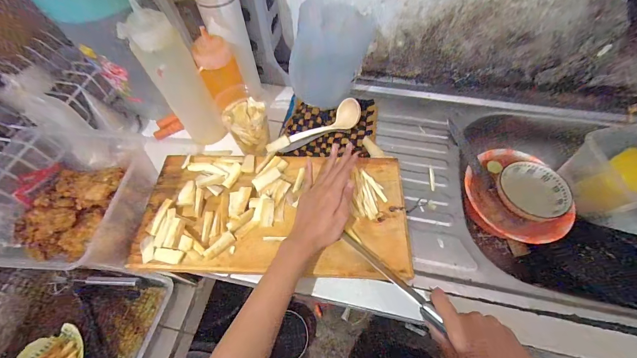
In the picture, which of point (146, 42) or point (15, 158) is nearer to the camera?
point (146, 42)

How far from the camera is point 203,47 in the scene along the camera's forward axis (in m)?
0.41

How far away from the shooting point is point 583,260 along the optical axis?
492mm

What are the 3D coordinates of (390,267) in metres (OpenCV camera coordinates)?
(0.097, 0.120, 0.383)

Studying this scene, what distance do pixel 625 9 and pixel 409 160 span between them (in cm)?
38.1

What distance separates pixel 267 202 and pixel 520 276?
46.8cm

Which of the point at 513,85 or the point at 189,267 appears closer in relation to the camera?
the point at 189,267

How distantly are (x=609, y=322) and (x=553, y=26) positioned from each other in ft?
1.48

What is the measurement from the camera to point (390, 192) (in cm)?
44.0

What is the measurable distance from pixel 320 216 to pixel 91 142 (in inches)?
17.07

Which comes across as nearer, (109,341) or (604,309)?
(604,309)

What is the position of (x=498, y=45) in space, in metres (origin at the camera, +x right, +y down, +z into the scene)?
(0.326, -0.241, 0.514)

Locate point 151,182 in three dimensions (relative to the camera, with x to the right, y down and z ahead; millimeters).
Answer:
(-293, 5, 498)

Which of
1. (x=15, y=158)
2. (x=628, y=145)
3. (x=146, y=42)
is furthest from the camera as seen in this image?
(x=628, y=145)

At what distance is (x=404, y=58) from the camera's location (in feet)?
1.87

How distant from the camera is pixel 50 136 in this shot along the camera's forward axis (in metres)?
0.45

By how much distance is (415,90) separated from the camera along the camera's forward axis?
0.61 meters

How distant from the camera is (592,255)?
0.49 m

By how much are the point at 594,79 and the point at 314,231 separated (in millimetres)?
602

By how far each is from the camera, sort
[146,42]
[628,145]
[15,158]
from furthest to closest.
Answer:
[628,145], [15,158], [146,42]

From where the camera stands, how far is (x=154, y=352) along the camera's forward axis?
562 mm

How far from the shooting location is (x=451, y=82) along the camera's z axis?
1.945 feet

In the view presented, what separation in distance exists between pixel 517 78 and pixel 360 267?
494mm
